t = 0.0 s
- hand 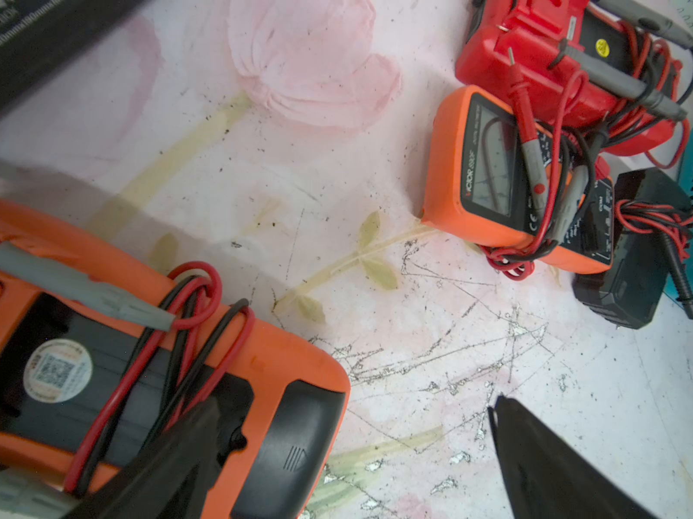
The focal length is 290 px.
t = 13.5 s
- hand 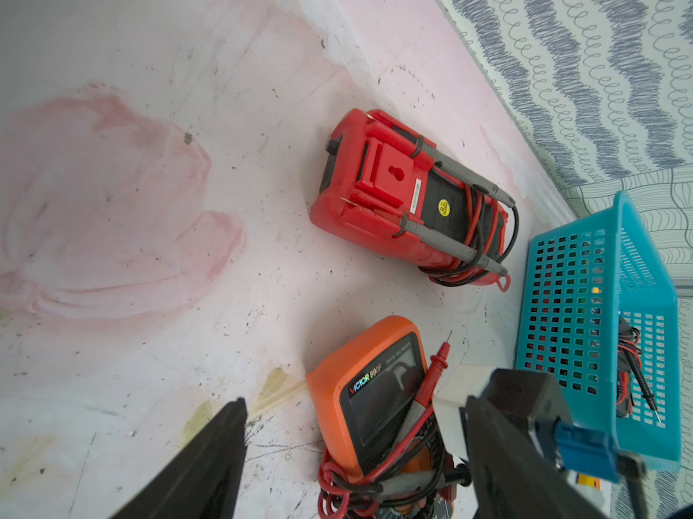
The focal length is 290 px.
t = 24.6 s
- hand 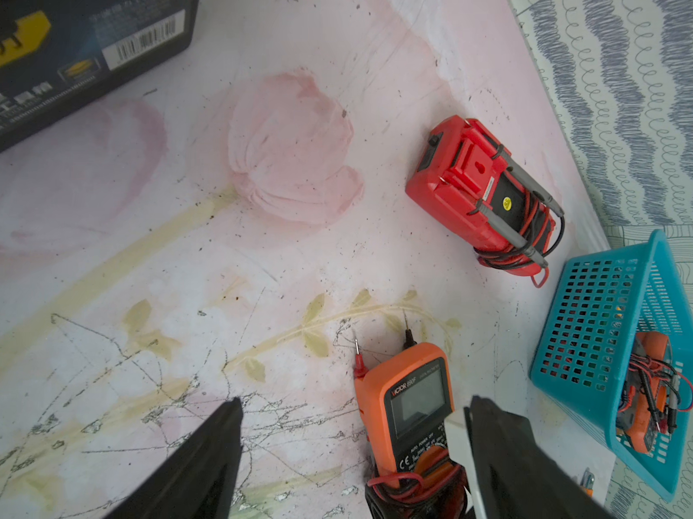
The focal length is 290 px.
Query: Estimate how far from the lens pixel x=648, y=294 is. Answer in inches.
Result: approximately 17.4 inches
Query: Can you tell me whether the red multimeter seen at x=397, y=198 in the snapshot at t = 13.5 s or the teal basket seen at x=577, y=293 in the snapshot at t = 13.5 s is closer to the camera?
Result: the red multimeter
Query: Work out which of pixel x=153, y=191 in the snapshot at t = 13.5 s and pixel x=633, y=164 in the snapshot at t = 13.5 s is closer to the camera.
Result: pixel x=153, y=191 in the snapshot at t = 13.5 s
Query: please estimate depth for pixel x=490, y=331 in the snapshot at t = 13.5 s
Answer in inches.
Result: approximately 13.3 inches
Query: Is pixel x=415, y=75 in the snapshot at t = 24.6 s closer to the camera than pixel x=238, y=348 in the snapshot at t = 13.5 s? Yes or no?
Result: no
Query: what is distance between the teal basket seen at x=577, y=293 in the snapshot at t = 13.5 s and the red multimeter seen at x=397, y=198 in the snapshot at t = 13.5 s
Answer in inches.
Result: approximately 10.6 inches
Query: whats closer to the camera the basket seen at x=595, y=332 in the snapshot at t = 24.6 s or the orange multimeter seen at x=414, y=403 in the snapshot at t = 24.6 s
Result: the orange multimeter
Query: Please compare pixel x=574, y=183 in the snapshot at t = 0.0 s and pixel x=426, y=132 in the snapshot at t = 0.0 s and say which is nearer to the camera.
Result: pixel x=574, y=183 in the snapshot at t = 0.0 s
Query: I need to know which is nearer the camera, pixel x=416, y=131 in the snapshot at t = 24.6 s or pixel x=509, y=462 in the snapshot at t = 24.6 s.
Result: pixel x=509, y=462 in the snapshot at t = 24.6 s
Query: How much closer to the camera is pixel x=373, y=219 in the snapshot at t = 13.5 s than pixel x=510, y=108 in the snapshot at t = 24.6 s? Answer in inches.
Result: 6.9 inches
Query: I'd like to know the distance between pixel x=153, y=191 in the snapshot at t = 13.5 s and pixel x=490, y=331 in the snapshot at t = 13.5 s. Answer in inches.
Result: approximately 13.6 inches
